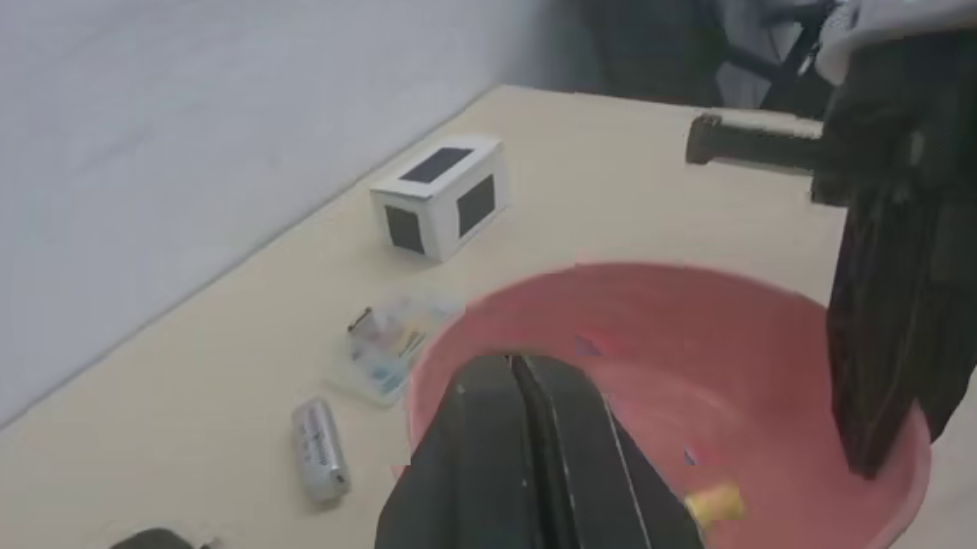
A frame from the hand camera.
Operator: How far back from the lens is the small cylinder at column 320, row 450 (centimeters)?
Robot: Maybe 38.4 cm.
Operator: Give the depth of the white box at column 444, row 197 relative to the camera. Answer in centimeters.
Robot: Approximately 53.3 cm.
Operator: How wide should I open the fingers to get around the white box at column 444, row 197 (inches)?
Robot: Just about 3.4 in.
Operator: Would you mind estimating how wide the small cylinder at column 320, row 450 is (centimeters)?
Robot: Probably around 2.9 cm.
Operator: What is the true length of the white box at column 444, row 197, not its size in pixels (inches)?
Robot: 4.8 in.
